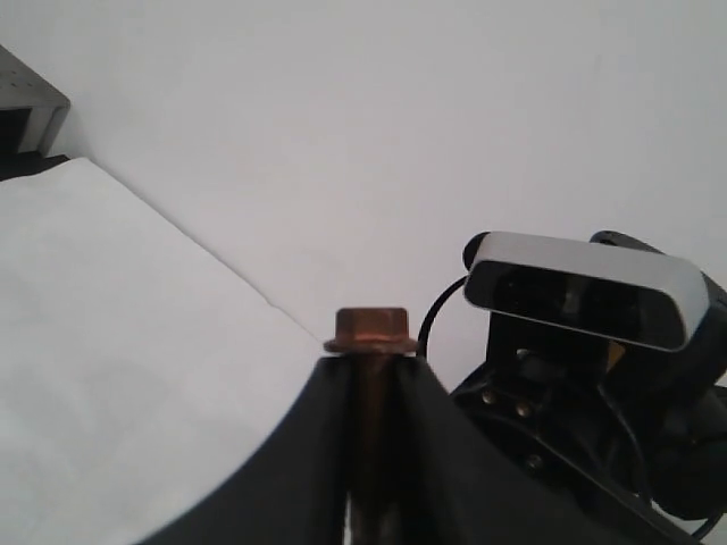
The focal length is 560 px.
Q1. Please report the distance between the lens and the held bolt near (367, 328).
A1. Relative to the camera, the held bolt near (367, 328) sits at a depth of 112 mm.

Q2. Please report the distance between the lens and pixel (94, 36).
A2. Relative to the camera, pixel (94, 36) sits at a depth of 664 mm.

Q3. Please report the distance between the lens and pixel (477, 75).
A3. Relative to the camera, pixel (477, 75) sits at a depth of 578 mm.

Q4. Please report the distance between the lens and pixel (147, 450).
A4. Relative to the camera, pixel (147, 450) sits at a depth of 463 mm.

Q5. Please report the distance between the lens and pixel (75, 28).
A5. Relative to the camera, pixel (75, 28) sits at a depth of 666 mm.

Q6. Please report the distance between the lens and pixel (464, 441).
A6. Relative to the camera, pixel (464, 441) sits at a depth of 82 mm.

